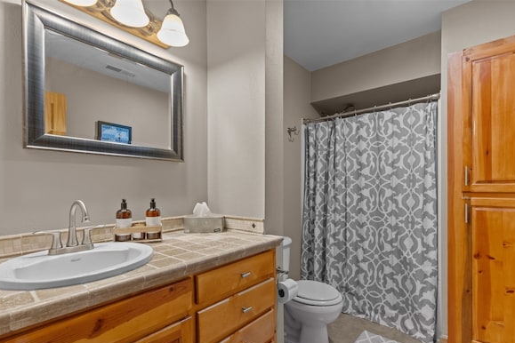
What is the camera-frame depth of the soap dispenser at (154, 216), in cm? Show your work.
Edge pixels: (153, 198), (153, 239)
Actual span across the line of sight ≈ 21.8 cm
Apparent span = 239 - 198 = 41 px
Focal length ≈ 270 px
Depth = focal length × actual span / apparent span = 270 × 21.8 / 41 = 143.6 cm
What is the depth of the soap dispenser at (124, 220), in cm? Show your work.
Edge pixels: (125, 198), (122, 241)
Actual span across the line of sight ≈ 21.3 cm
Apparent span = √((125 - 122)² + (241 - 198)²) = 43 px
Depth = focal length × actual span / apparent span = 270 × 21.3 / 43 = 133.7 cm
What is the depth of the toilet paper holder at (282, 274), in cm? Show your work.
Edge pixels: (279, 266), (279, 283)
Actual span across the line of sight ≈ 10.7 cm
Apparent span = 283 - 266 = 17 px
Depth = focal length × actual span / apparent span = 270 × 10.7 / 17 = 169.9 cm
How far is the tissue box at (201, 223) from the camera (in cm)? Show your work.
Edge pixels: (183, 224), (224, 222)
Actual span across the line of sight ≈ 25.3 cm
Apparent span = √((224 - 183)² + (224 - 222)²) = 41 px
Depth = focal length × actual span / apparent span = 270 × 25.3 / 41 = 166.6 cm
